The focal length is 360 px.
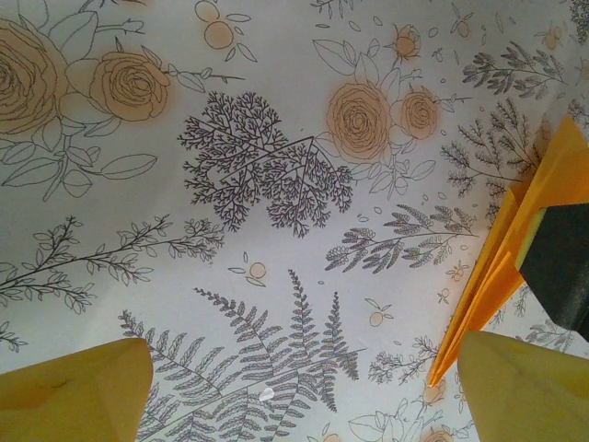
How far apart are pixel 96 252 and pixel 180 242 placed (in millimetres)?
31

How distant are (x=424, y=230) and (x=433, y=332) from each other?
61mm

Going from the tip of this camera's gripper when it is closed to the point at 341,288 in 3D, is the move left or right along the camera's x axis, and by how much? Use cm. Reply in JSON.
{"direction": "right", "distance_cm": 2.1}

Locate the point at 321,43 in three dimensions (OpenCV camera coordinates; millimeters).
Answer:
(12, -86, 172)

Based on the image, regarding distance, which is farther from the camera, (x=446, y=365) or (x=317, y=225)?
(x=446, y=365)

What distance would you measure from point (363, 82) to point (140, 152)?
0.373 ft

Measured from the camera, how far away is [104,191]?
0.439ft

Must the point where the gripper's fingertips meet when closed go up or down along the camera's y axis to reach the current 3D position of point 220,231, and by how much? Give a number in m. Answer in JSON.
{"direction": "up", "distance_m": 0.030}

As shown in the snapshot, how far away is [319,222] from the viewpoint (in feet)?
0.573

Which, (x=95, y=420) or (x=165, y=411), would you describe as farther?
(x=165, y=411)

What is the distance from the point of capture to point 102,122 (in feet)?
0.436

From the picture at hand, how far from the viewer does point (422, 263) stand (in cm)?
20.5

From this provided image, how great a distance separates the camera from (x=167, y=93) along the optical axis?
5.61 inches

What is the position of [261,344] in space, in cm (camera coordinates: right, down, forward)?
(-1.6, 5.6, 16.3)

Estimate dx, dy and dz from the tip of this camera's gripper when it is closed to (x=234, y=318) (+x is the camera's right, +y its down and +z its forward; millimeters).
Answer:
(-30, 8, 64)

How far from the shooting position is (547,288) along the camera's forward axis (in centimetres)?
16.6

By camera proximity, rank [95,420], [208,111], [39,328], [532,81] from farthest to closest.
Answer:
1. [532,81]
2. [208,111]
3. [39,328]
4. [95,420]

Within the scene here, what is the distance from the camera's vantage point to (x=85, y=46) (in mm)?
130

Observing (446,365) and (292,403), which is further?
(446,365)

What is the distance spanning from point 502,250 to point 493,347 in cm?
17.1

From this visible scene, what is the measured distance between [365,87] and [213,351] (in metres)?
0.147

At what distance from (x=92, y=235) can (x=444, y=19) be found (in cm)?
21.7

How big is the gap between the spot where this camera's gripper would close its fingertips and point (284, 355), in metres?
0.081

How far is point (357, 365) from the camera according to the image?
0.187 meters

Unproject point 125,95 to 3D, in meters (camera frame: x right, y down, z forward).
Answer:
(-0.066, -0.048, 0.136)

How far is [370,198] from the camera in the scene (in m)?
0.187

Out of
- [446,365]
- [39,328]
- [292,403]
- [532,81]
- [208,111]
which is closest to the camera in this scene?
[39,328]
